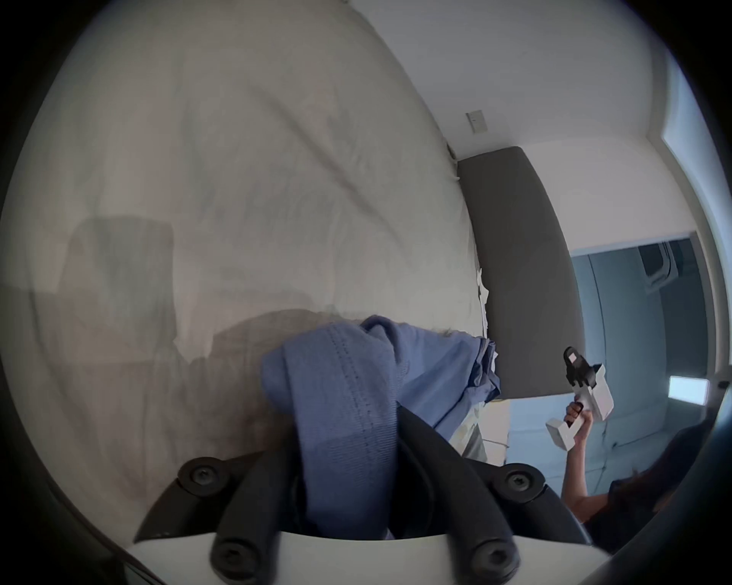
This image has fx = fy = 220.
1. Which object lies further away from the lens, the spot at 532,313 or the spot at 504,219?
spot at 504,219
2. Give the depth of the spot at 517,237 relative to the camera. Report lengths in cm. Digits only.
94
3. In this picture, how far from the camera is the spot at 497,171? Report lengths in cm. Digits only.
107
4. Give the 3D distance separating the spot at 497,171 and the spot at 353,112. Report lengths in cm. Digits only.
134
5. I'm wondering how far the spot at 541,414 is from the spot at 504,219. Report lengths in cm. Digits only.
202
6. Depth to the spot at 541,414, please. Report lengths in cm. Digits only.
152
